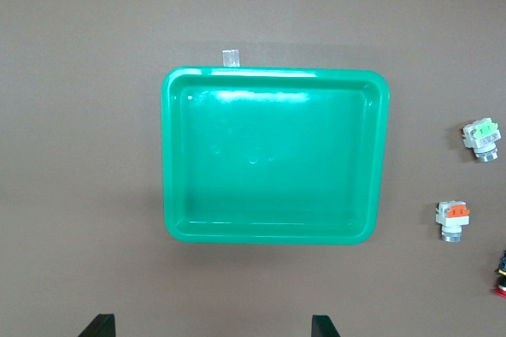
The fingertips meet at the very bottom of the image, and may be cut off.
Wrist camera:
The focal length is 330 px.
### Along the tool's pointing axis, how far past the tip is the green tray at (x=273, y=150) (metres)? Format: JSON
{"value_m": 0.371}

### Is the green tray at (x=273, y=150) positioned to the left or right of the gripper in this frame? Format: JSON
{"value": "right"}

